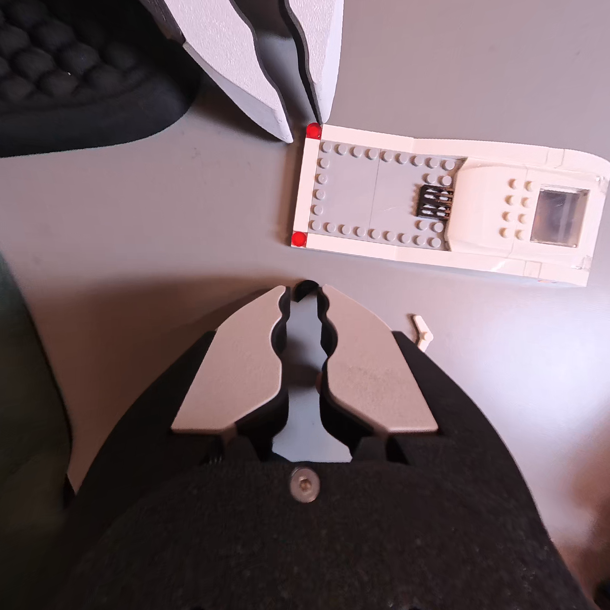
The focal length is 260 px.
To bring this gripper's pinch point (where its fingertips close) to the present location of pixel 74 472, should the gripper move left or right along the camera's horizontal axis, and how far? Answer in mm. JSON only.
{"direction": "left", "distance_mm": 140}

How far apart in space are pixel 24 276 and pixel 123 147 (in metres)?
0.095

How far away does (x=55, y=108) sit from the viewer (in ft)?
0.408

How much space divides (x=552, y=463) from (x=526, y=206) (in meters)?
0.148

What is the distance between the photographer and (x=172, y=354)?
0.151m

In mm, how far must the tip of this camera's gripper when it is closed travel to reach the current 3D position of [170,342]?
85

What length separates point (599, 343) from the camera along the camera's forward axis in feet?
0.476

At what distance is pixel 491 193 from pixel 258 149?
0.125 metres

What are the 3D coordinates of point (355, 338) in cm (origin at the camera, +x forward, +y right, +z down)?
(9.2, 1.8, 1.2)

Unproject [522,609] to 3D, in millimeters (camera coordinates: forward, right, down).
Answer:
(36, 31, 43)

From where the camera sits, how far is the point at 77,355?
152 mm

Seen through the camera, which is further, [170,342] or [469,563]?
[170,342]

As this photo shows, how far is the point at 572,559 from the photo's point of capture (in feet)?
0.505

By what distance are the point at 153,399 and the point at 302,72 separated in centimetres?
14.4

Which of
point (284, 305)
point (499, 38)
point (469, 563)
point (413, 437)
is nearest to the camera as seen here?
point (469, 563)

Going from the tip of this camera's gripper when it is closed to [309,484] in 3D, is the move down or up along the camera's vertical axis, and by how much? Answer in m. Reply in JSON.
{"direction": "down", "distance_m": 0.045}

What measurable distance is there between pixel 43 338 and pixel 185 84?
0.535ft

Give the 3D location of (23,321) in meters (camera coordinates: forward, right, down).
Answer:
(0.145, -0.159, 0.010)

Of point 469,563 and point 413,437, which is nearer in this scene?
point 469,563

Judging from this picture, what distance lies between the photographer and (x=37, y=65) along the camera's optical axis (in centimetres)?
12.2

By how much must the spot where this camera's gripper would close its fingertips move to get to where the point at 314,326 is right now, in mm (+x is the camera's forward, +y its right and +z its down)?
(4, 6, 21)

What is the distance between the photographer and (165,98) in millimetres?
129

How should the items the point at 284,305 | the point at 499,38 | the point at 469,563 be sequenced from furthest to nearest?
the point at 499,38
the point at 284,305
the point at 469,563

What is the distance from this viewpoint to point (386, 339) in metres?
0.091

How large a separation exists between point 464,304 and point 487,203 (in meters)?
0.054

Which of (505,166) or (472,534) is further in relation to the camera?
(505,166)

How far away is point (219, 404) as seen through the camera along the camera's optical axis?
69 mm
